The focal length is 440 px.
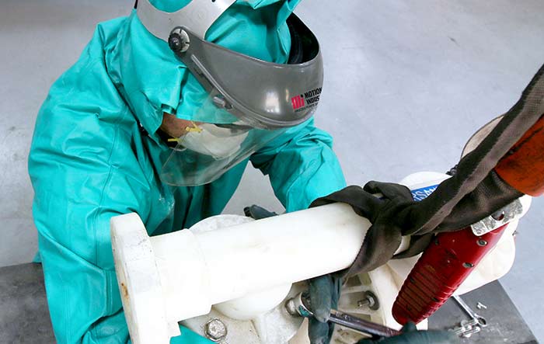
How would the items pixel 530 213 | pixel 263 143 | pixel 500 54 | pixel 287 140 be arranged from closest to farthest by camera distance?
1. pixel 263 143
2. pixel 287 140
3. pixel 530 213
4. pixel 500 54

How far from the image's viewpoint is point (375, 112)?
6.68 feet

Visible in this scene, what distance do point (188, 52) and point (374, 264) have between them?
471mm

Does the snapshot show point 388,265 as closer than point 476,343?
Yes

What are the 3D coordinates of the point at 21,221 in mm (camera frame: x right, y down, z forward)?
(-848, 168, 1479)

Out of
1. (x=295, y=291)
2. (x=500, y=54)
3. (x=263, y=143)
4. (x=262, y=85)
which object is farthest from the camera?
(x=500, y=54)

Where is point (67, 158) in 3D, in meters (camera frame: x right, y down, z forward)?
(-0.40, -0.03, 0.85)

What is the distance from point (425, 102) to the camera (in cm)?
211

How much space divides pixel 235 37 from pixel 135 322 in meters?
0.54

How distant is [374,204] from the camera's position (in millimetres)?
529

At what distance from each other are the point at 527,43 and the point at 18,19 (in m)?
2.77

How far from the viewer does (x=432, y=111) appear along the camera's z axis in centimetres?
207

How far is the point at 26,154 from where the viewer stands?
1.63 metres

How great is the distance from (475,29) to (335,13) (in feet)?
2.78

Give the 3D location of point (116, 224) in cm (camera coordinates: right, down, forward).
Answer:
(-15, 5, 43)

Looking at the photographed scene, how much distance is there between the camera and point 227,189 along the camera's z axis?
1.28 meters

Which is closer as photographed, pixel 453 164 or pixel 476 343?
pixel 476 343

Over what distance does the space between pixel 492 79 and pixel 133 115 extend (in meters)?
2.01

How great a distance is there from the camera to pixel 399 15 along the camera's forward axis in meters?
2.64

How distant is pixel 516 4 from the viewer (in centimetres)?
289

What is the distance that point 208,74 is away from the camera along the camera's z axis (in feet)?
2.49

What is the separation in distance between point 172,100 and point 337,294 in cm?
44

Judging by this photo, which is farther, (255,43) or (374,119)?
(374,119)
